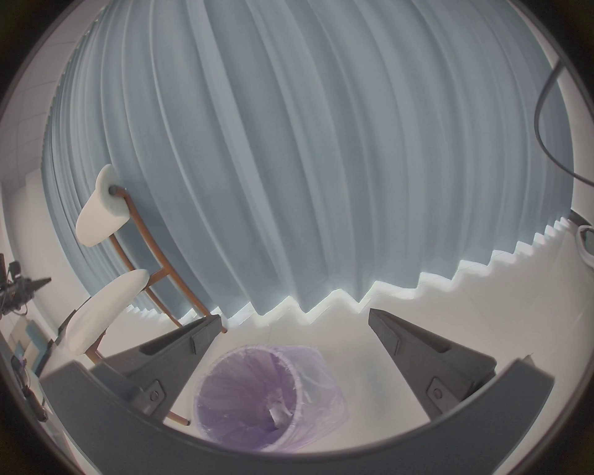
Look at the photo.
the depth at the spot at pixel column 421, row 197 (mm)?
378 mm

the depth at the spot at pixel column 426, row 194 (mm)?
374 mm

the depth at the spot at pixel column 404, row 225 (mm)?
423 mm

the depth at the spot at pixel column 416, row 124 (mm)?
290 mm

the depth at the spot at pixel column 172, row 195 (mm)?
467 mm

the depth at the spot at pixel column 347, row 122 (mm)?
324 mm

